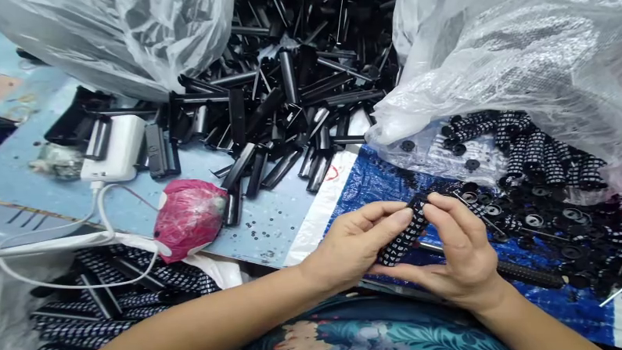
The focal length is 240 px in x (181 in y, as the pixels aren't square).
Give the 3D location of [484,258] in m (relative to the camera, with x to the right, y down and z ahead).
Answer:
(0.148, 0.095, 0.173)

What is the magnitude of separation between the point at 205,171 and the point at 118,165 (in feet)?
0.40

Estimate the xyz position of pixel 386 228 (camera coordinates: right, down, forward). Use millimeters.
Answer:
(67, 63, 201)

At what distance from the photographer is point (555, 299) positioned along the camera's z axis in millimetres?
239

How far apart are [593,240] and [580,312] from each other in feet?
0.43

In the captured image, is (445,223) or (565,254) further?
(565,254)

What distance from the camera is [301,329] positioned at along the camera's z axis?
0.24 m

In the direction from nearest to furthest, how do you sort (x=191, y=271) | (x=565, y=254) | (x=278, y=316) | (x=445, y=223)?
(x=445, y=223), (x=278, y=316), (x=565, y=254), (x=191, y=271)

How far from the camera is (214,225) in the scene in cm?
36.5

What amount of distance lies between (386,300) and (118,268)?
1.460 feet

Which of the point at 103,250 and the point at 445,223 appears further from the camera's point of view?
the point at 103,250

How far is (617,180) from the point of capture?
0.23 metres

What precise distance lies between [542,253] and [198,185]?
508mm

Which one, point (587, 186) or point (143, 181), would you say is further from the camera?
point (143, 181)

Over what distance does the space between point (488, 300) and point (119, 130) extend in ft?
1.98

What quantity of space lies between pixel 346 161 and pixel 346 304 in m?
0.27

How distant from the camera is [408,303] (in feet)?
0.90

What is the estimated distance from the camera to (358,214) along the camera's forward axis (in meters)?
0.23

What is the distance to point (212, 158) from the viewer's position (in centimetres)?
45.7

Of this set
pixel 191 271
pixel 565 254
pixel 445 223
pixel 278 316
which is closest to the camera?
pixel 445 223

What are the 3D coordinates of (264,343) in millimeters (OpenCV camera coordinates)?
(-46, 221, 230)

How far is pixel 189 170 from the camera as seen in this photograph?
456 mm

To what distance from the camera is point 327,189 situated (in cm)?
37.2
